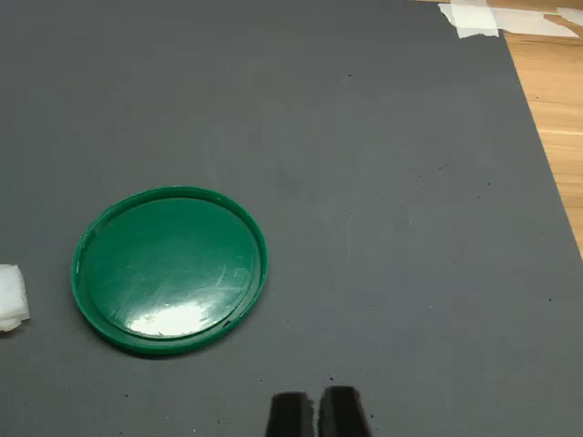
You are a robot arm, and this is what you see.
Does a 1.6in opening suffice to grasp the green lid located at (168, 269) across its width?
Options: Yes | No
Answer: No
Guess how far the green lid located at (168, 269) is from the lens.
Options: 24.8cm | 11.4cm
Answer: 24.8cm
